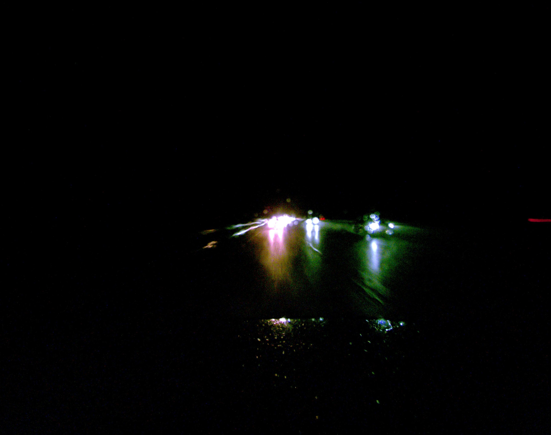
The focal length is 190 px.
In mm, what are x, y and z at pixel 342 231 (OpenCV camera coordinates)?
(7166, 1265, 21038)

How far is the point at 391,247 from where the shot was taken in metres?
10.0

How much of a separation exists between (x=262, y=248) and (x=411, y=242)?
8.76 meters

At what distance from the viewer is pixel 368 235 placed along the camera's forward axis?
52.7ft

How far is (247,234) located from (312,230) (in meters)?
7.89

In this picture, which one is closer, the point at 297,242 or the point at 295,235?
the point at 297,242

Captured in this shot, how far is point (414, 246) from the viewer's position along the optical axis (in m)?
9.90

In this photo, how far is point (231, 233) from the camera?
20745 mm

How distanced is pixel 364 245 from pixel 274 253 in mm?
5315

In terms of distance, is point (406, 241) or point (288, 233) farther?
point (288, 233)

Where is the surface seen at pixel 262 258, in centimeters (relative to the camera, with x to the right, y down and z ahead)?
(-58, 162, 810)

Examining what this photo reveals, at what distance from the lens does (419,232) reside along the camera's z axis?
1721 centimetres

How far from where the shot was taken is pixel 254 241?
46.9 ft

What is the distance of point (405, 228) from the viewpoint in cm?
2164

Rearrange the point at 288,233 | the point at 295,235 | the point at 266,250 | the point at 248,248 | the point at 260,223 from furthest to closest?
the point at 260,223, the point at 288,233, the point at 295,235, the point at 248,248, the point at 266,250

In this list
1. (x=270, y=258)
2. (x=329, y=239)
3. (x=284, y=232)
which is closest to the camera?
(x=270, y=258)

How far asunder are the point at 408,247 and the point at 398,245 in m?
0.74

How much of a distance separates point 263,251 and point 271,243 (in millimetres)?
2906

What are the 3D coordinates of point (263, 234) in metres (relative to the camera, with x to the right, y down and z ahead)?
(-1.29, 1.51, 19.56)

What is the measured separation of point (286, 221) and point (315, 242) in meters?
59.3

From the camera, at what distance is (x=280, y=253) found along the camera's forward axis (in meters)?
9.13

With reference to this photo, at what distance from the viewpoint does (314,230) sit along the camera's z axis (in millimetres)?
23073

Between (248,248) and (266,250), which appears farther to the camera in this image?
(248,248)
